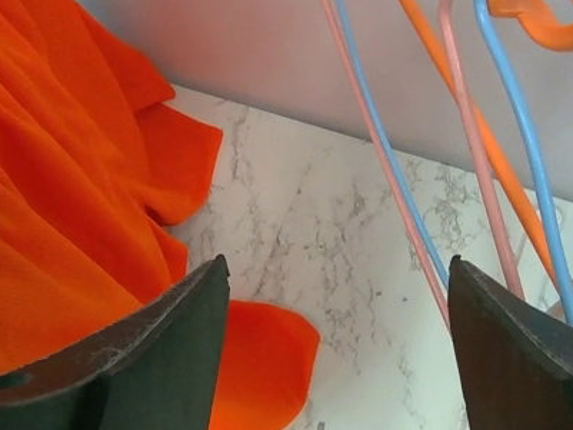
Operator: Which is closer to where the photo was taken from, point [92, 287] or point [149, 273]? Tell me briefly.
Robot: Looking at point [92, 287] and point [149, 273], what sits nearer the lens is point [92, 287].
Operator: what is distance between point [6, 192] and point [207, 147]
Give it in cm. Roughly is fine. Tell me briefly.
Robot: From point [6, 192] to point [207, 147] it is 44 centimeters.
Operator: Camera-wise, point [430, 416] or point [207, 147], which is closer? Tell me briefly.
Robot: Of point [430, 416] and point [207, 147], the lower depth value goes to point [430, 416].
Operator: I'd like the distance from the camera to point [6, 192]. Give it in cm. Roughly is fine. Tell me briefly.
Robot: Point [6, 192] appears at a camera distance of 23 centimeters.
Operator: What's the range from the camera to point [337, 367]? Give it in cm. Roughly is fine. Tell me briefly.
Robot: The estimated depth of point [337, 367] from the camera is 55 centimeters.
Operator: camera to point [195, 22] distance pls
Give it in cm. Roughly is fine. Tell me briefly.
Robot: Along the camera's viewing axis, point [195, 22] is 61 centimeters out.
